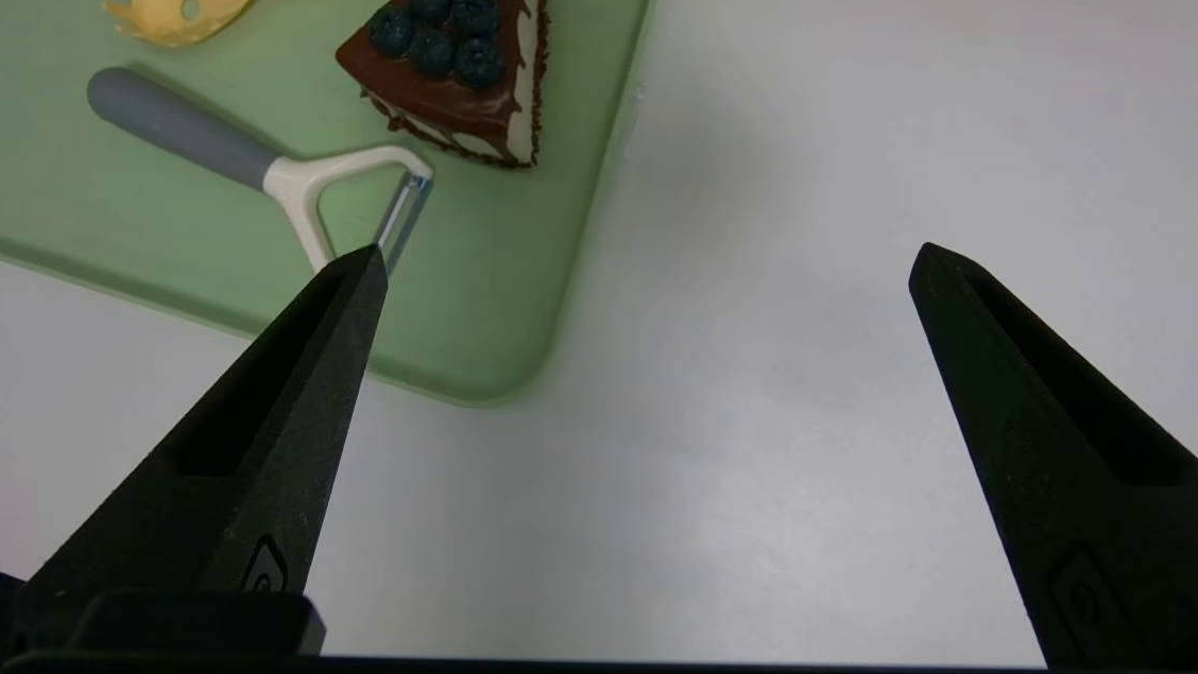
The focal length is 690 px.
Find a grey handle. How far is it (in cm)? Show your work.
Pixel: (135, 104)
Edges: (91, 81), (265, 171)
Size in pixels = sqrt((265 - 91)**2 + (171 - 81)**2) = 196 px
Physical size ~ 8.0 cm
Depth = focal length * physical size / size in pixels = 690 * 8.0 / 196 = 28.2 cm
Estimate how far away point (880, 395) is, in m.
0.26
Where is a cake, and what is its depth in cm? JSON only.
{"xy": [446, 54], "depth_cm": 22.8}
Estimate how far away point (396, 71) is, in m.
0.23
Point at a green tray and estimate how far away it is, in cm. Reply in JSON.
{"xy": [31, 182], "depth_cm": 30.2}
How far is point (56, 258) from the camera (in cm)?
30.2
